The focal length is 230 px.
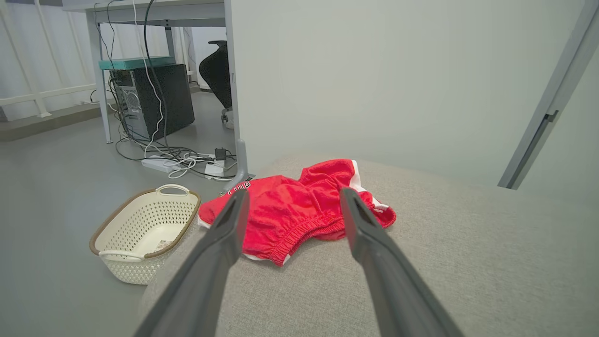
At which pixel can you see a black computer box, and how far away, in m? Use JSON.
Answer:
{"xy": [177, 100], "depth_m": 1.702}

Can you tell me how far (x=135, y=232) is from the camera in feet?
2.506

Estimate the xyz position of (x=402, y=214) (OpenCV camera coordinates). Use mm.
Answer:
(164, 55, 361)

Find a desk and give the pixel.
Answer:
(154, 11)

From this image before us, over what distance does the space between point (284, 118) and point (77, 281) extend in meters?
0.847

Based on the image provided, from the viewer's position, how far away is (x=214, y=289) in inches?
2.56

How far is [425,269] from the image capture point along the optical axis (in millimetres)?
273

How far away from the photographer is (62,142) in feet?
4.955

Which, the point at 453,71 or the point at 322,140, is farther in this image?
the point at 322,140

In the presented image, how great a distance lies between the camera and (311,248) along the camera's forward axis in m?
0.303

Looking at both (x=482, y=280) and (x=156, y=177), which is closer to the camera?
(x=482, y=280)

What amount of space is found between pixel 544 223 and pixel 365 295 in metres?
0.346

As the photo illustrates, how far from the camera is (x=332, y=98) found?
30.86 inches

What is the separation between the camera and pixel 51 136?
5.228 feet

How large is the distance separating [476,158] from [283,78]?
68.9 centimetres

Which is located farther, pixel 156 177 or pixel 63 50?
pixel 63 50

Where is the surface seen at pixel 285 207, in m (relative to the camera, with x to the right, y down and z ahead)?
(-0.018, 0.035, 0.297)

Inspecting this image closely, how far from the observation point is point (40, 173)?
116.9cm

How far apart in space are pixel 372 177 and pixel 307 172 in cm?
17.1
